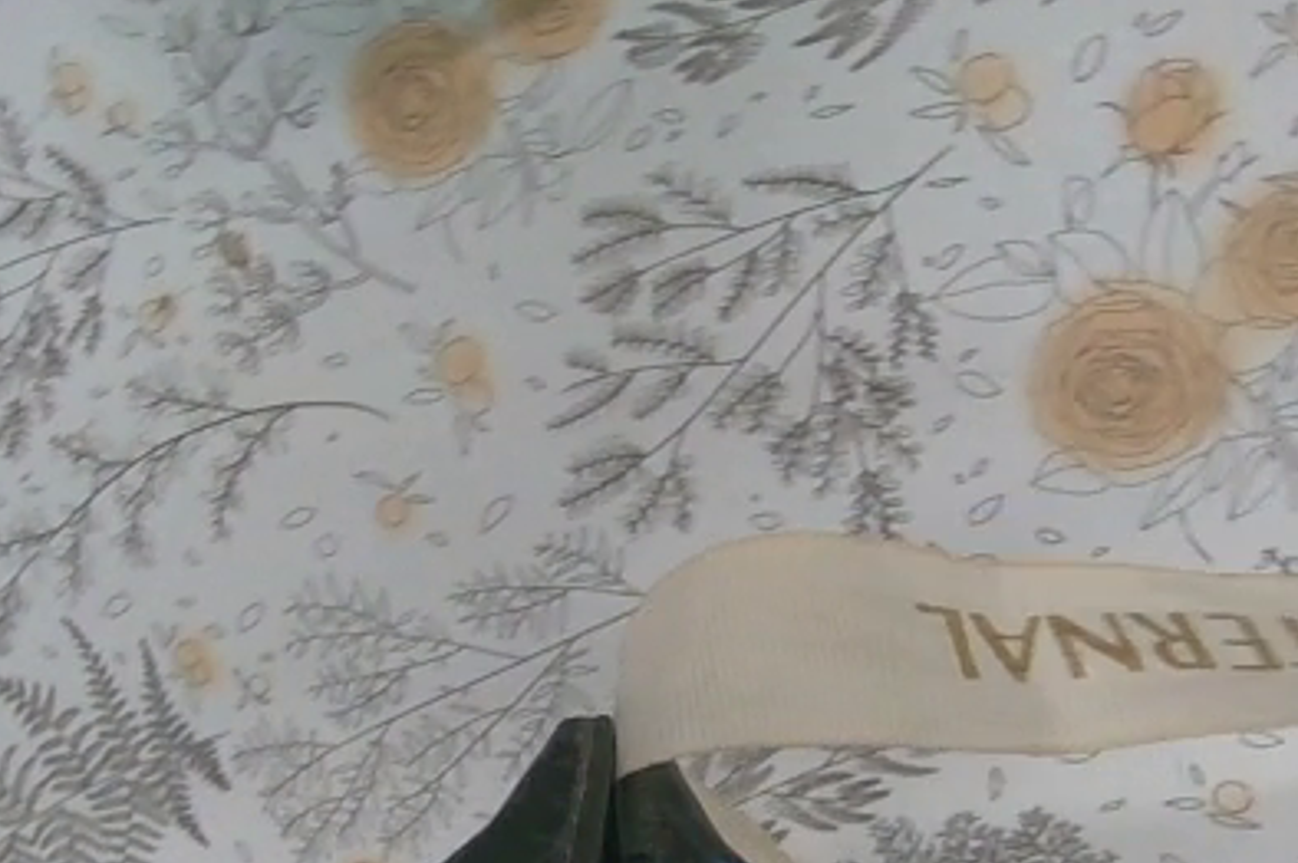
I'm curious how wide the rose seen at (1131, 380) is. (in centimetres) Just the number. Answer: 3.9
